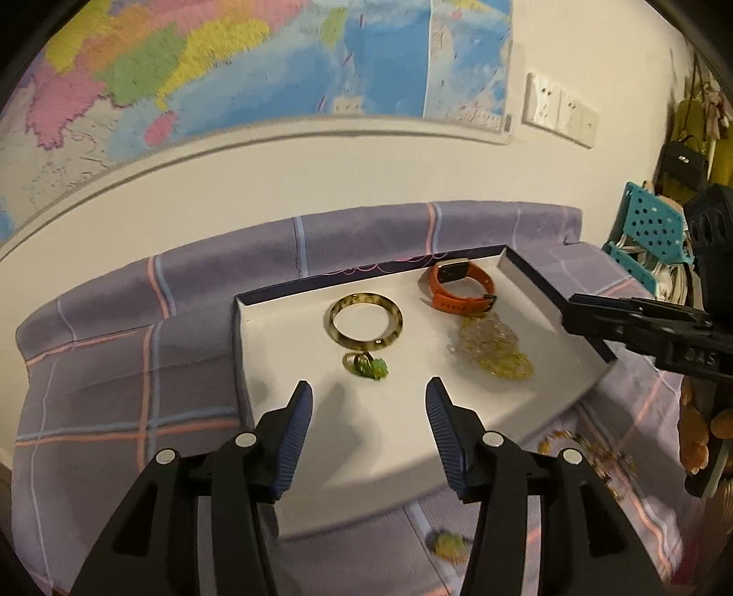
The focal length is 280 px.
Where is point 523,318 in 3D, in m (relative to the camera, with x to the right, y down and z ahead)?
(0.160, 0.002, 0.255)

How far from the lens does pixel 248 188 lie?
25.2cm

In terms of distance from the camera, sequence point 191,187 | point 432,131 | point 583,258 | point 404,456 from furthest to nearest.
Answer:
point 583,258
point 432,131
point 191,187
point 404,456

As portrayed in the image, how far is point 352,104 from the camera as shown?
0.227 meters

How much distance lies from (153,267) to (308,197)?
19.1 centimetres

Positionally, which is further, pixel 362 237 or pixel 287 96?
pixel 362 237

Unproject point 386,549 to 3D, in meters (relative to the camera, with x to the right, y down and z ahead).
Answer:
(0.011, 0.134, 0.120)

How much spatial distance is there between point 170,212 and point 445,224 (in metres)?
0.335

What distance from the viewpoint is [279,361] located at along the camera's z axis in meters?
0.209

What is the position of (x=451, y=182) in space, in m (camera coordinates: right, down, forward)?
(0.114, -0.181, 0.336)

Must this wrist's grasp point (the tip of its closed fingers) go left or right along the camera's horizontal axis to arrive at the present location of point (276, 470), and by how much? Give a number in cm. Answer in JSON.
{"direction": "left", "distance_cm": 2.6}

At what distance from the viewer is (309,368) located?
0.207m

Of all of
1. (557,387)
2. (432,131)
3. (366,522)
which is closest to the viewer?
(366,522)

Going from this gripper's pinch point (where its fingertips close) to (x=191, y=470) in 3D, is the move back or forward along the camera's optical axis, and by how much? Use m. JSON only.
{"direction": "back", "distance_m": 0.067}

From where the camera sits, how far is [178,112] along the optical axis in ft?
0.538

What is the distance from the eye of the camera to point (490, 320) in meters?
0.229

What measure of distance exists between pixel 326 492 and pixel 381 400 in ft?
0.248

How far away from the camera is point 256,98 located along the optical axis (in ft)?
0.622

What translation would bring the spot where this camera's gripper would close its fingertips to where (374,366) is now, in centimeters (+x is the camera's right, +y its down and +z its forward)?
(0.6, 0.1, 6.9)

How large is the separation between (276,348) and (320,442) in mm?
87

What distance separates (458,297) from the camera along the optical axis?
24.5 centimetres

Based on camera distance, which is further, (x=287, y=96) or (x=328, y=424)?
(x=287, y=96)

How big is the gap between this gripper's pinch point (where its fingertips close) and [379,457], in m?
0.064

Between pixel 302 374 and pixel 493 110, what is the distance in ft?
1.293

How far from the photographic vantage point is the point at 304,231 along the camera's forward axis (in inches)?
11.45

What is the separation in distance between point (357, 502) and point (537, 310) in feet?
0.846

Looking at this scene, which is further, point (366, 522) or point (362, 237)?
point (362, 237)
